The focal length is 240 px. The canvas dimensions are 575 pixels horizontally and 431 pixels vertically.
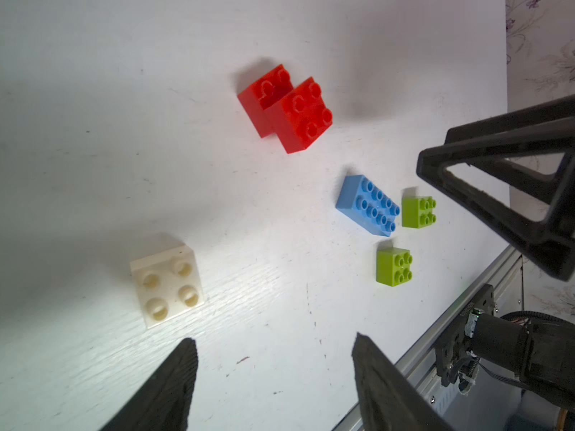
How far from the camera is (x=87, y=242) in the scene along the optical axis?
0.119 meters

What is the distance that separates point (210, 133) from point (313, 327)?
17.0 centimetres

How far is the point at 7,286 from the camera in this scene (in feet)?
0.340

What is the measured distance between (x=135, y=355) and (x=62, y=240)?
7.1 centimetres

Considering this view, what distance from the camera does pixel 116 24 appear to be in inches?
4.74

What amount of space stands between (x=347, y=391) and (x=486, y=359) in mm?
272

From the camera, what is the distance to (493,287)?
47.0cm

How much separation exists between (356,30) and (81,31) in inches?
8.26

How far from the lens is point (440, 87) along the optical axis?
31.7 cm

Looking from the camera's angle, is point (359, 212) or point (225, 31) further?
point (359, 212)

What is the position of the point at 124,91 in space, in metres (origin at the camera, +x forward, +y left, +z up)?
(0.124, 0.087, 0.062)

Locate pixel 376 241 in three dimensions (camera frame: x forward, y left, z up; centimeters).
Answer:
(26.0, -9.4, -2.6)

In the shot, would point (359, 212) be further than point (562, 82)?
No

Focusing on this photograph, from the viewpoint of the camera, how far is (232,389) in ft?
0.564

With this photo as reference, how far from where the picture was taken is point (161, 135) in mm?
136

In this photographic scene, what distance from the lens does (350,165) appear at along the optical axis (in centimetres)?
22.8

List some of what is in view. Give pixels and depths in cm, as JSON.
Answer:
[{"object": "cream-white brick", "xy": [166, 287], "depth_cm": 12.3}]

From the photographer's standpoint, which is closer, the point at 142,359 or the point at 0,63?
the point at 0,63
